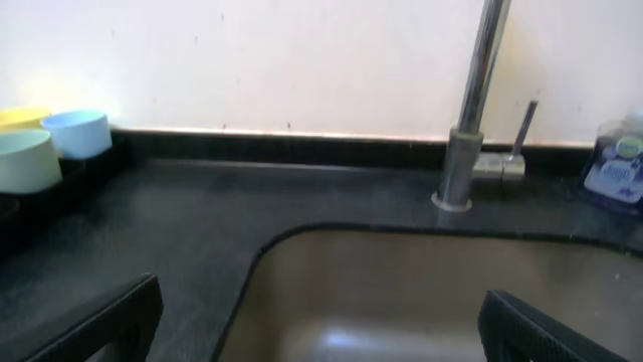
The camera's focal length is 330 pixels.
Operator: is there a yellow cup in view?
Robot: Yes, there's a yellow one at the left edge.
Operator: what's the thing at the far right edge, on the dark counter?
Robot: It's a bottle with dark purple contents and a pale label, probably soap.
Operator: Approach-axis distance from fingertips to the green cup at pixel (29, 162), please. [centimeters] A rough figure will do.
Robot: 26 centimeters
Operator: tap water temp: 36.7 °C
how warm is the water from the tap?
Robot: 36.7 °C
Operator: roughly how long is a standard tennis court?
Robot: A standard tennis court is about 23.8 m long.
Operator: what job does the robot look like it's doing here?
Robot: Hard to be sure, but it looks like some kitchen sink task such as washing up or moving cups, with nothing in the gripper yet.
